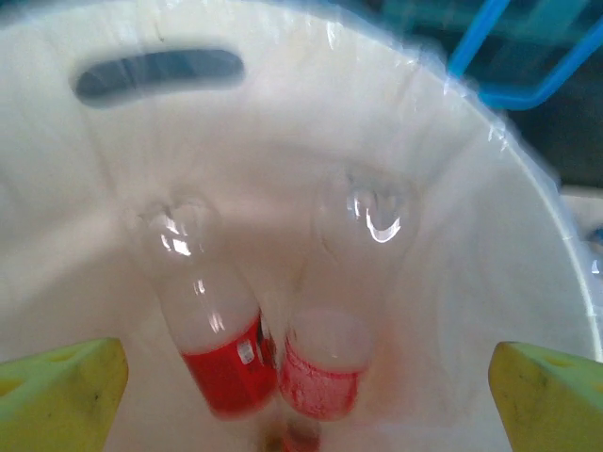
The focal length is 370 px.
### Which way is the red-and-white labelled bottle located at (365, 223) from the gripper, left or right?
Right.

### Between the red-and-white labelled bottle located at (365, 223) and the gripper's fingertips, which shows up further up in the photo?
The red-and-white labelled bottle located at (365, 223).

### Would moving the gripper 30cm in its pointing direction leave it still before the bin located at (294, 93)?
No.

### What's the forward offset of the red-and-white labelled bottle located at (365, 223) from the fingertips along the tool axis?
Approx. 11.7cm.

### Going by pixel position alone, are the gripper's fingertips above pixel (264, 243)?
No.

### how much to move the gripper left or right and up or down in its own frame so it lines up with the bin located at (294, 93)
0.8cm left / 4.7cm up.

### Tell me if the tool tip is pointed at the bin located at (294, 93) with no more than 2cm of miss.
No.

